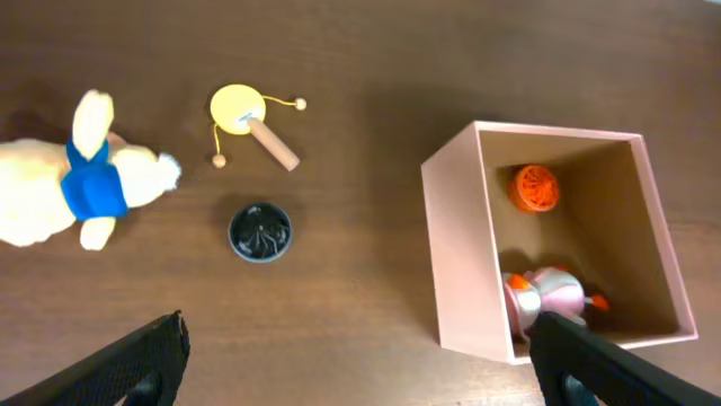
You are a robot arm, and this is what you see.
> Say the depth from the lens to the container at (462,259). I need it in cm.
About 31.5 cm.
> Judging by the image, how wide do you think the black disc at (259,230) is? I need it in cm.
About 5.1 cm.
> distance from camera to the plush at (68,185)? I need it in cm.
About 25.0 cm.
